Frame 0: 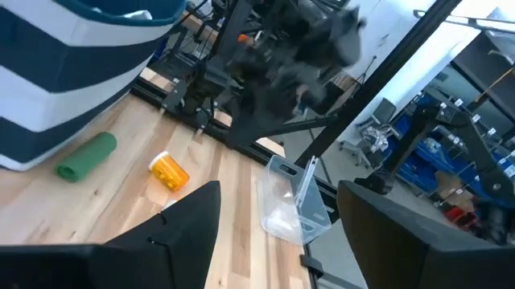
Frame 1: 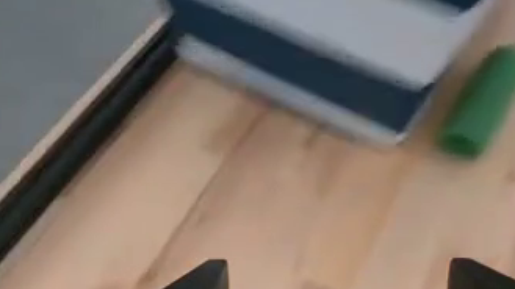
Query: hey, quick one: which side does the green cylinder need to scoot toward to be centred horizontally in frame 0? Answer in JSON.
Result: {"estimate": "right"}
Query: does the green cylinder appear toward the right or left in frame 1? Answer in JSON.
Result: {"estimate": "right"}
